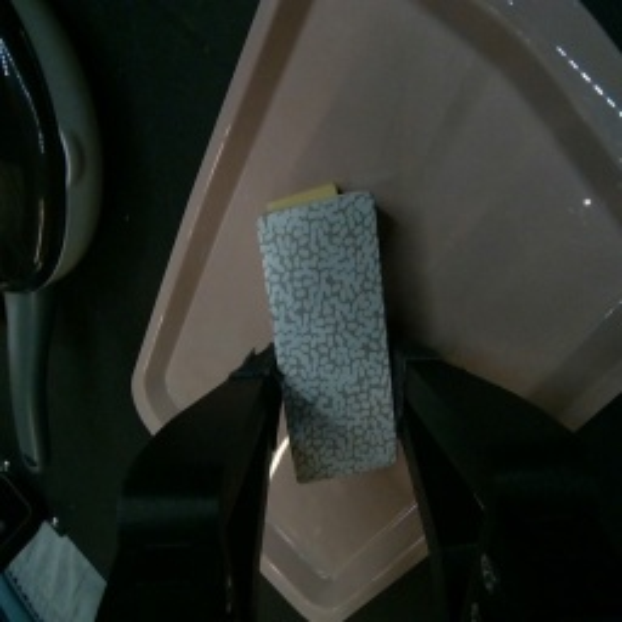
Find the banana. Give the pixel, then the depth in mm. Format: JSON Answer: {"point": null, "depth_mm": null}
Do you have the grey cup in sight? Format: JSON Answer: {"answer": false}
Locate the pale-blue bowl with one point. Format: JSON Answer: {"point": null}
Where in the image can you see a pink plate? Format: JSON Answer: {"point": [484, 146]}
